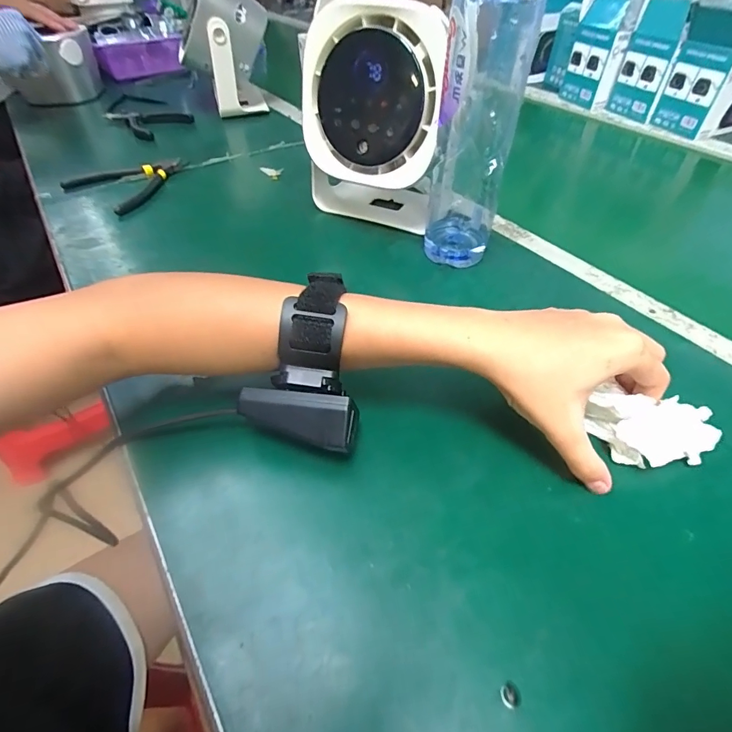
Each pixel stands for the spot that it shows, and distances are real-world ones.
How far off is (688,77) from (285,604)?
0.862m

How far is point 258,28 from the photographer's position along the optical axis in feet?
2.170

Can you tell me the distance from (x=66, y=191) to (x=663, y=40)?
34.86 inches

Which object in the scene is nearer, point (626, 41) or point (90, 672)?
point (90, 672)

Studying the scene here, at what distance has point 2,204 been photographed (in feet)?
2.590

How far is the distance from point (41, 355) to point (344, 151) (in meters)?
0.316

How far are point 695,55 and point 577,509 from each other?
73.5cm

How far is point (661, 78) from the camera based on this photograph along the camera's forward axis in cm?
64.7

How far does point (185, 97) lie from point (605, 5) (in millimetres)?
778

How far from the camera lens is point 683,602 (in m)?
0.208

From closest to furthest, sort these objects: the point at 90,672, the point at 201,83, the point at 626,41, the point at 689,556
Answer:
the point at 689,556 → the point at 90,672 → the point at 626,41 → the point at 201,83

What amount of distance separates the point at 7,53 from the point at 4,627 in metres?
0.778

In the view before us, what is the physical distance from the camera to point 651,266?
0.874 meters

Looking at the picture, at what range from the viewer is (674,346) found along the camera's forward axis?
0.332m

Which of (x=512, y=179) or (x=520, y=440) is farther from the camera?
(x=512, y=179)

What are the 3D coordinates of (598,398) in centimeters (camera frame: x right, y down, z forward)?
(14.5, 2.0, 26.1)

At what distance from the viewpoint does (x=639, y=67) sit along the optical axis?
67.3 cm

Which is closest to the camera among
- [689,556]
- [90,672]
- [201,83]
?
[689,556]

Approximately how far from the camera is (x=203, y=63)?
0.664 meters

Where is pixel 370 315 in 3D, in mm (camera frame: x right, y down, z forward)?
(3, -28, 235)

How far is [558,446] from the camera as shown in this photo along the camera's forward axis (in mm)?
236

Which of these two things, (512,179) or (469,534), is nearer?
(469,534)

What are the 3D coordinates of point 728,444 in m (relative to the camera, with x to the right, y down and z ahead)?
(0.239, 0.051, 0.275)
